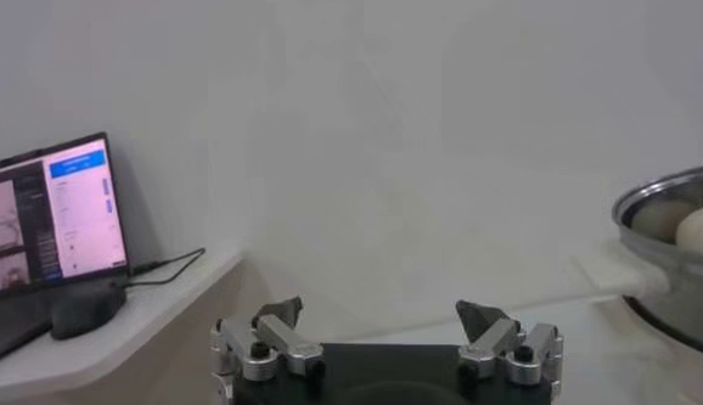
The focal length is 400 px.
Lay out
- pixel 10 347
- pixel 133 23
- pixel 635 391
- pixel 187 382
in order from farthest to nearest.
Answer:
pixel 187 382, pixel 133 23, pixel 10 347, pixel 635 391

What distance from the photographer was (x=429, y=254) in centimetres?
65.0

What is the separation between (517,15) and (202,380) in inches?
32.43

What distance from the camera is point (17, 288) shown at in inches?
28.41

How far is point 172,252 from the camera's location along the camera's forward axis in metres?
0.728

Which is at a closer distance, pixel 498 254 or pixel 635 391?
pixel 635 391

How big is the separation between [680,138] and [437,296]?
42.6cm

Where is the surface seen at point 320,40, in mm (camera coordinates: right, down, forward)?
(-46, -244, 609)

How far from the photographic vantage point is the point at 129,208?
0.724m

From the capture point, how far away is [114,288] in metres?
0.548

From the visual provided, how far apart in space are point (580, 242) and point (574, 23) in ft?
1.052

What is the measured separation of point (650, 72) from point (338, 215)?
498 millimetres

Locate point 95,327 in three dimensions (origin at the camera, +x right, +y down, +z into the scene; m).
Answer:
(-0.304, 0.149, 0.480)

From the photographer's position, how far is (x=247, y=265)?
0.708 metres

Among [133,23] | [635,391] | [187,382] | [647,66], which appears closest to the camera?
[635,391]

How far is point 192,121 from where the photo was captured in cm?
66.8

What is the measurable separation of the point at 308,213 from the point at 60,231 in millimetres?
432

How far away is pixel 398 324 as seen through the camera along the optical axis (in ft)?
2.241

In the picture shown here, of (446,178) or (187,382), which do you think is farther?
(187,382)

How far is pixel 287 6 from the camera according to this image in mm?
606

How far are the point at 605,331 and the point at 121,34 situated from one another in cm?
77.6

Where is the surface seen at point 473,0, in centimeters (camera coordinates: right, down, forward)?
(17.4, -28.6, 56.2)
